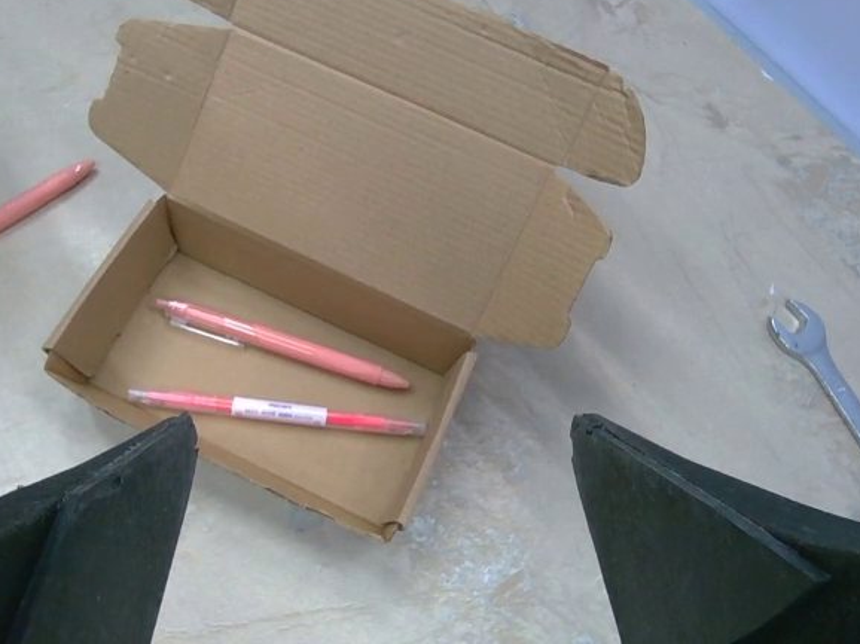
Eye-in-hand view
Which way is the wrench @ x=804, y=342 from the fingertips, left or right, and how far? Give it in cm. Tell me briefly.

From here, 25.8 cm right.

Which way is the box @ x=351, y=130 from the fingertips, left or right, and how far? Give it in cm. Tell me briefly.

From here, 1.5 cm left.

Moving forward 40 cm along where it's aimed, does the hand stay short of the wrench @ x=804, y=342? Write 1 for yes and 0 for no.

0

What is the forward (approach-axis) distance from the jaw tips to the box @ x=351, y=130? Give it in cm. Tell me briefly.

About 19.7 cm.

